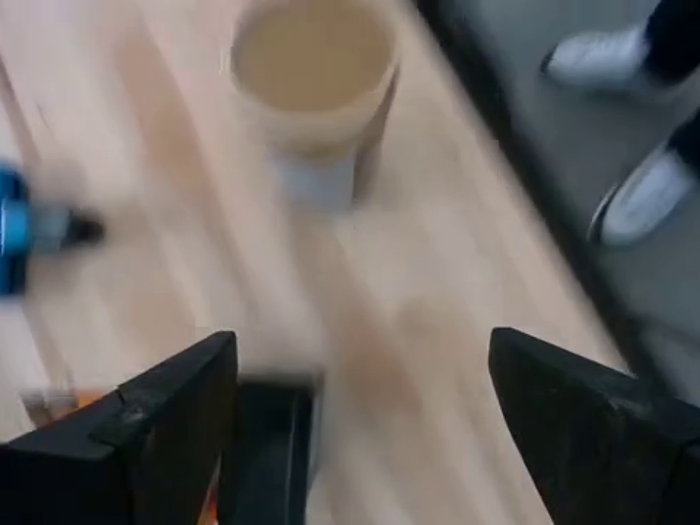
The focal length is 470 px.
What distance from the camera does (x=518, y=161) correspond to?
0.26 meters

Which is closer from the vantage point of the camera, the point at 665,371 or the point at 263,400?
the point at 263,400

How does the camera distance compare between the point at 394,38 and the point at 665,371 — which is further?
the point at 665,371

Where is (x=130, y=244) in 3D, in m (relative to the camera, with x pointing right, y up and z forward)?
(-0.123, 0.010, 0.256)

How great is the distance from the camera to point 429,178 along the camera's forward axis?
26.3cm

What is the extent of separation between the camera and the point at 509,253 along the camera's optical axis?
10.13 inches

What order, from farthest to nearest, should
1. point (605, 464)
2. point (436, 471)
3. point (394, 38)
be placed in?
1. point (436, 471)
2. point (394, 38)
3. point (605, 464)

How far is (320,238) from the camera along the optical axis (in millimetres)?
257

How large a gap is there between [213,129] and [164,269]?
0.277 feet

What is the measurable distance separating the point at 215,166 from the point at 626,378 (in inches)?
9.10

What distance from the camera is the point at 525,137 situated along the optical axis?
0.27 m

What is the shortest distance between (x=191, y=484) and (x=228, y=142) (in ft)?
0.72

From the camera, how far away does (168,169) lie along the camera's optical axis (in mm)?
262

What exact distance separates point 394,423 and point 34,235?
0.688ft

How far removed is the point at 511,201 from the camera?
26.1 cm

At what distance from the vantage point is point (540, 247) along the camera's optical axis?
0.26 metres

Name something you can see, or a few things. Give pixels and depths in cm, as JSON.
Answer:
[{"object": "tan-lidded jar", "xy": [312, 66], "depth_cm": 15.3}, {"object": "small dark box", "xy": [271, 444], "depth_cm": 16.3}]

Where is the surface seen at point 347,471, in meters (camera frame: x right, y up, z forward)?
(-0.001, -0.107, 0.240)
